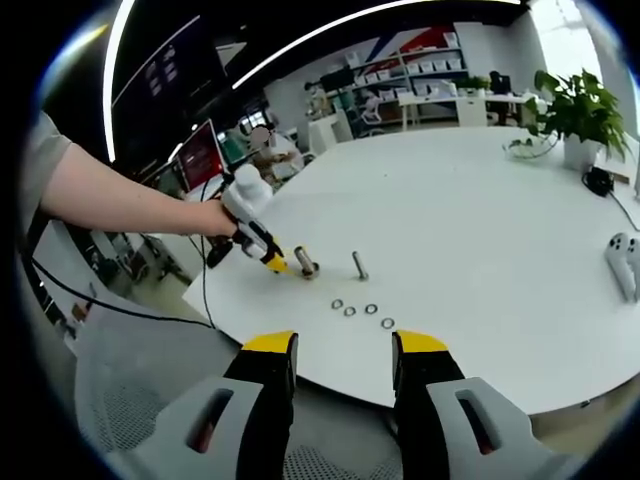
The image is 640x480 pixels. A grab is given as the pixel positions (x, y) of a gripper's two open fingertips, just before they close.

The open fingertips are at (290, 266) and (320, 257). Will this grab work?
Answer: Yes

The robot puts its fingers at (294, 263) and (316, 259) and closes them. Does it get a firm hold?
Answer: Yes

